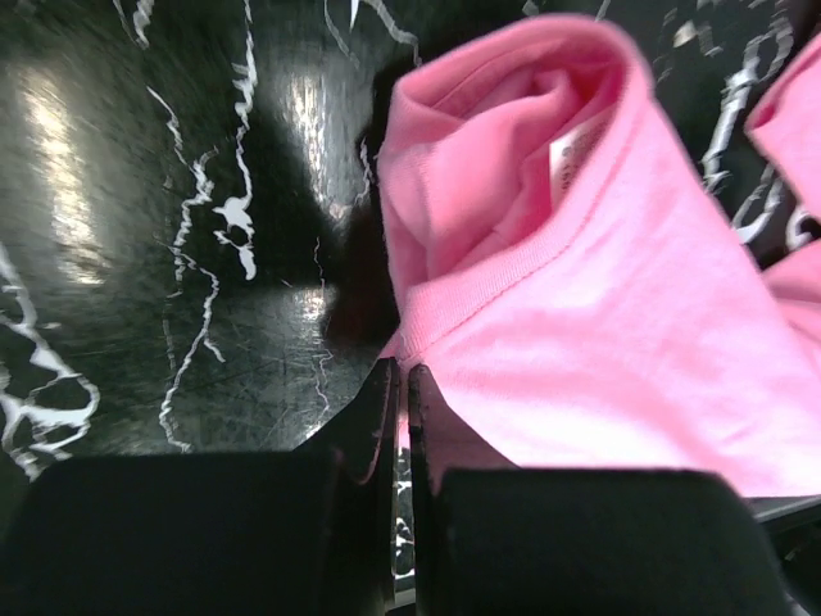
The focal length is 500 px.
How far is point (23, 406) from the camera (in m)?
0.155
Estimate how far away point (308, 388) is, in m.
0.188
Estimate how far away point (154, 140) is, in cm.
13.5
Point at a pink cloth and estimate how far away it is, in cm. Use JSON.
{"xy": [597, 324], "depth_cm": 18.7}
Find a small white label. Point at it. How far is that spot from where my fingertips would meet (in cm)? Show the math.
Where the fingertips would meet: at (406, 377), depth ~ 14.9 cm
Small white label: at (571, 148), depth ~ 14.9 cm
Ahead = object depth - fingertip depth = 14.9 - 14.9 = 0.0 cm
Right of the fingertips ~ 5.0 cm
Down from the fingertips ~ -6.9 cm
Total distance = sqrt(ahead**2 + right**2 + down**2) = sqrt(0.0**2 + 5.0**2 + (-6.9)**2) = 8.5 cm
